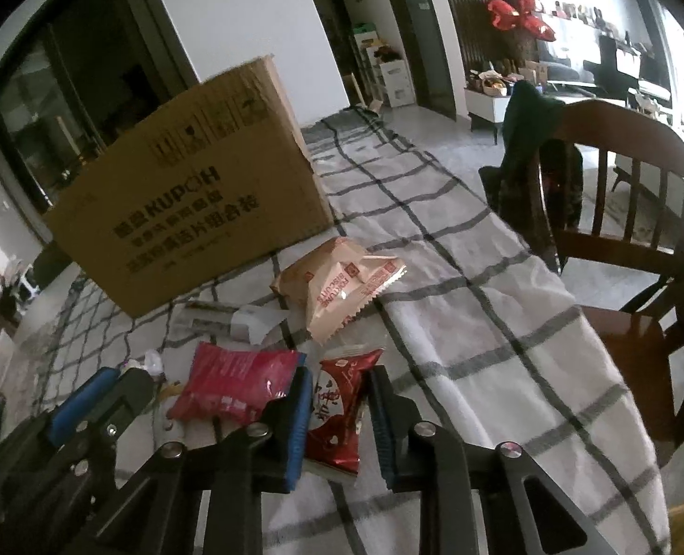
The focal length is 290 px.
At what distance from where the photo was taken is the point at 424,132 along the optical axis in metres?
2.19

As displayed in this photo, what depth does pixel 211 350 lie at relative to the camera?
164 millimetres

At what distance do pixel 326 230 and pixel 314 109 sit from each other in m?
1.21

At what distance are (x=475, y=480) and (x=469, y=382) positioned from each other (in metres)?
0.07

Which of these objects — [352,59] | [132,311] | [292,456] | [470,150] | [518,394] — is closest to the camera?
[292,456]

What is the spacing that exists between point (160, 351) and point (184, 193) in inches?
5.02

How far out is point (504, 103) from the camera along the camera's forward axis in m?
1.53

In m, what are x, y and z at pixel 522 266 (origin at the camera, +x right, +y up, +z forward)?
(0.109, 0.008, 0.152)

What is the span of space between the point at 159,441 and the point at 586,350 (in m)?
0.25

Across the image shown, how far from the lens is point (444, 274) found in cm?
17.2

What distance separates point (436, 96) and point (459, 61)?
2.650ft

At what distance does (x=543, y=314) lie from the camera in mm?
130

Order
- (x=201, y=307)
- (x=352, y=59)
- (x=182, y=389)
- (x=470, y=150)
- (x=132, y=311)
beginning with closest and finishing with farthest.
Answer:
(x=182, y=389) < (x=201, y=307) < (x=132, y=311) < (x=470, y=150) < (x=352, y=59)

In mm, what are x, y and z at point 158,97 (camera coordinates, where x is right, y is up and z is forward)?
(-977, 993, 1099)

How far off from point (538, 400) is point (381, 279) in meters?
0.10

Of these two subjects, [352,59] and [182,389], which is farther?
[352,59]

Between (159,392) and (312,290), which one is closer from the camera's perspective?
(312,290)

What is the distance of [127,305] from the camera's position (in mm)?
230

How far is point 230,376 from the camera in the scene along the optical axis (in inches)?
5.58

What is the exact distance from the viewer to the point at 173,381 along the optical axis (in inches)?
6.84

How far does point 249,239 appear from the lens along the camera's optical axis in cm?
22.4

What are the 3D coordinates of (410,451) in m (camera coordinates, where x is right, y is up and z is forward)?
(0.019, -0.046, 0.066)

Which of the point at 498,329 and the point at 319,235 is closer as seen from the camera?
the point at 498,329
